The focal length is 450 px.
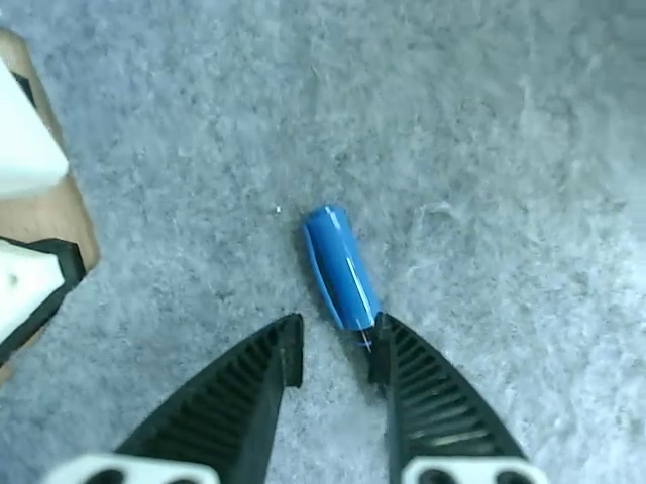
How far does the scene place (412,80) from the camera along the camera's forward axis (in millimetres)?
150

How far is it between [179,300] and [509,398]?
0.118 m

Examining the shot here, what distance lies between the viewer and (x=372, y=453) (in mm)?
159

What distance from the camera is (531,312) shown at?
15.9 centimetres

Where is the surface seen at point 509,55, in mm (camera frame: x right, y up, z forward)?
(58, 62, 153)

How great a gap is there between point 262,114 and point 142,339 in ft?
0.272

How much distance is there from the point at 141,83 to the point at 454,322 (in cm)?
12.9

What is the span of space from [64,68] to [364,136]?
0.096m

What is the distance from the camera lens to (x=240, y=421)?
8.9 cm

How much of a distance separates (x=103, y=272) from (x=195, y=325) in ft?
0.109

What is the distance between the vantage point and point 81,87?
14.1 cm

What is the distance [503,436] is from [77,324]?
0.130 meters

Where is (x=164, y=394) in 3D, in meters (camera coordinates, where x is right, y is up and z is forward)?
(-0.057, -0.050, 0.151)

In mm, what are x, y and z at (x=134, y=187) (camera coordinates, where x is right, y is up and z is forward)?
(-63, 18, 144)

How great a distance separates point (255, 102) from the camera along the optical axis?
146mm

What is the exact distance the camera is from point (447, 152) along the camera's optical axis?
15.3 centimetres

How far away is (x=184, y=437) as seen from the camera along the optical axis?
8.3 cm

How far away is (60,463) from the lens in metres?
0.150
